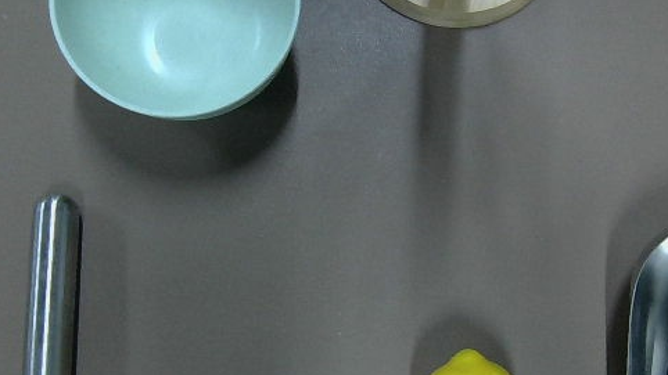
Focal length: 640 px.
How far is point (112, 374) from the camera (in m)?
0.379
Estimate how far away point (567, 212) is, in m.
0.406
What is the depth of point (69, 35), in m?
0.348
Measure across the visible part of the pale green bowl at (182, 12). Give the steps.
Real size ~ 13.2 cm
Edge pixels: (50, 12), (298, 12)
Size in pixels = 298 - 50 = 248 px
